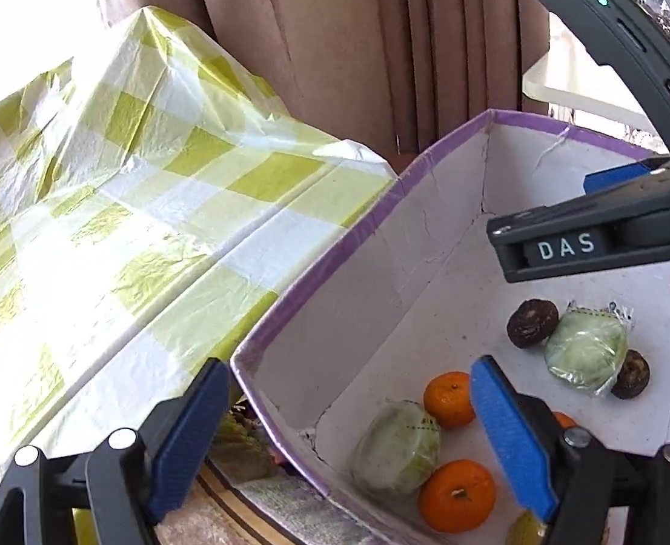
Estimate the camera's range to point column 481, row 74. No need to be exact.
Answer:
64 cm
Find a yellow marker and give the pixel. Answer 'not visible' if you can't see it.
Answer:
not visible
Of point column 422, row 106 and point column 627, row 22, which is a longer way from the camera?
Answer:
Point column 422, row 106
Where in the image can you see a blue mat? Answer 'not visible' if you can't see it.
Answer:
not visible
